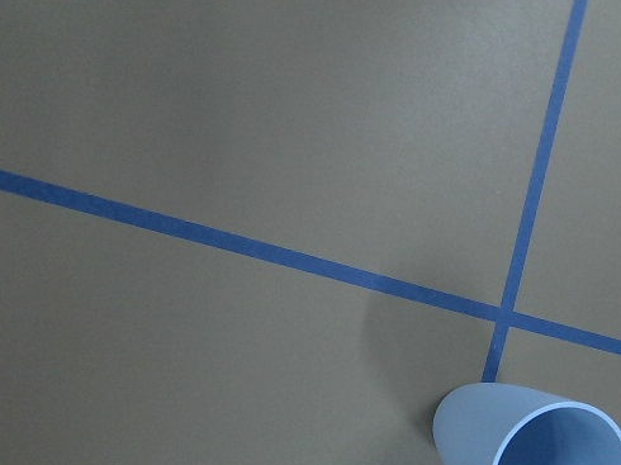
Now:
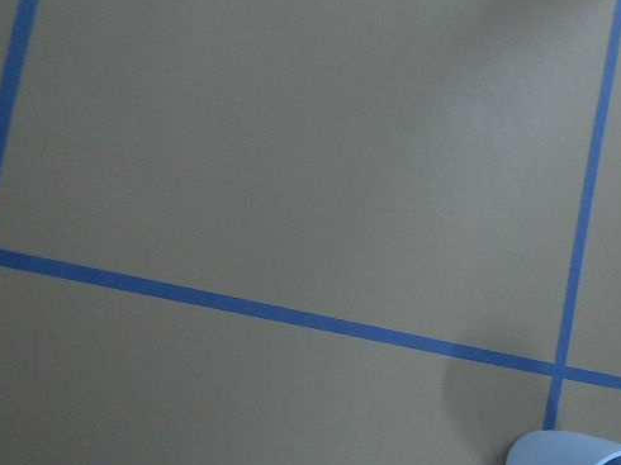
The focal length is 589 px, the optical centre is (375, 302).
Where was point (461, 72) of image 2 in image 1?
out of view
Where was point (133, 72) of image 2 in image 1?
out of view
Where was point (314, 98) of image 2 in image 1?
out of view
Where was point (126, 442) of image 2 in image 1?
out of view
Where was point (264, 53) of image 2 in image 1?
out of view
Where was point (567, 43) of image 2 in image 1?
out of view
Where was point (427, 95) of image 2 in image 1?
out of view
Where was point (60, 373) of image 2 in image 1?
out of view
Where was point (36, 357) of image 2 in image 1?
out of view
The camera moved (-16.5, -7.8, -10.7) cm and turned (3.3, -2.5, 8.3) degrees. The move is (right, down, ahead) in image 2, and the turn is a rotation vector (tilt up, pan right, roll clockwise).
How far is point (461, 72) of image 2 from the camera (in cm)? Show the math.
Same point in image 1: out of view, so can't triangulate
Depth by eye ≈ 44.6 cm
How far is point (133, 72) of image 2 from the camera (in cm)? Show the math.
Same point in image 1: out of view, so can't triangulate
Depth by eye ≈ 38.9 cm
